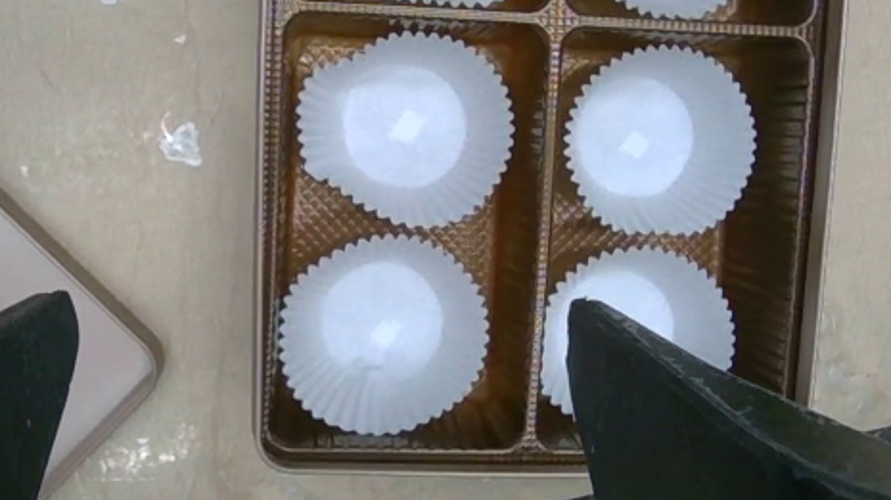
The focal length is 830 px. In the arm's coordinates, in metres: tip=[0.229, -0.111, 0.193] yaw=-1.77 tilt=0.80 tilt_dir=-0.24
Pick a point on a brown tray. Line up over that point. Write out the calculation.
Brown tray: at (554, 29)
Spot straight below the gripper: (316, 225)
Offset right in the picture ≈ 0.082 m
Offset up in the picture ≈ 0.071 m
Picture right, in the arm's axes = (cos(yaw), sin(yaw)) = (cos(-1.77), sin(-1.77)) = (-0.198, -0.980)
Picture up, in the arm's axes = (-sin(yaw), cos(yaw)) = (0.980, -0.198)
Move = offset right × picture right + offset up × picture up = 0.082 × (-0.198, -0.980) + 0.071 × (0.980, -0.198) = (0.053, -0.094) m
New position = tip + move = (0.229, -0.111) + (0.053, -0.094) = (0.282, -0.205) m
Distance to move = √(0.053² + (-0.094)²) = 0.108 m
Lined up already (within 0.02 m)? 0.108 ≥ 0.02, so no
